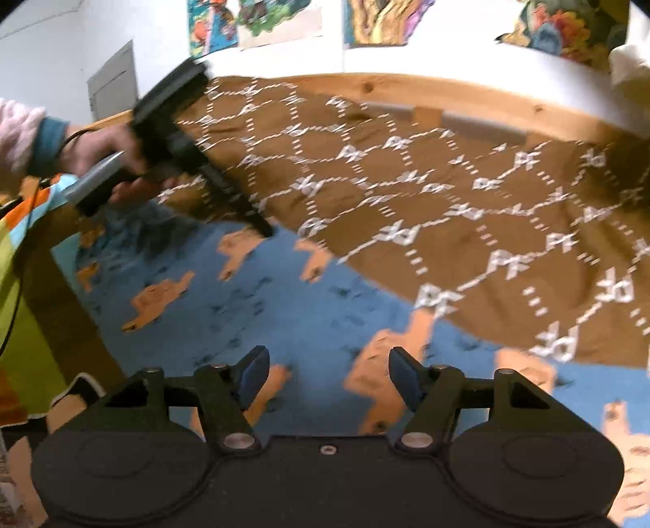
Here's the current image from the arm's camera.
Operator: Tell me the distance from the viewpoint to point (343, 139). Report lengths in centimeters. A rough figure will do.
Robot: 43
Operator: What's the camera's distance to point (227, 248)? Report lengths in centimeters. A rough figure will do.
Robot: 31
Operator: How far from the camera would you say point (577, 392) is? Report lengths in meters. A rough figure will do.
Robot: 0.14
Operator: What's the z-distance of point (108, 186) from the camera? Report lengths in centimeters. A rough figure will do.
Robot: 20
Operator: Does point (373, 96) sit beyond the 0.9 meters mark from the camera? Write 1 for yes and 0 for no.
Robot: 0
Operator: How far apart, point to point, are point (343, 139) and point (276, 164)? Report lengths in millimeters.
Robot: 117
